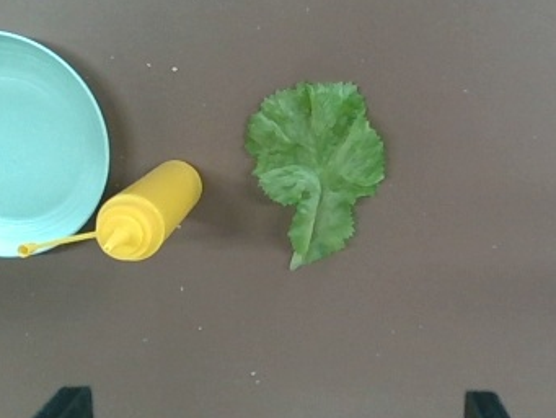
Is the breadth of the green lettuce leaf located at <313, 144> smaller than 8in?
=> yes
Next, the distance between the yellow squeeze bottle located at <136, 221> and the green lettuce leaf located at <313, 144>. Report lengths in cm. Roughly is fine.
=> 18cm
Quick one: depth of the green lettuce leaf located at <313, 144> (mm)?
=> 547mm
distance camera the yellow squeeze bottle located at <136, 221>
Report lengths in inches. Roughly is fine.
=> 17in
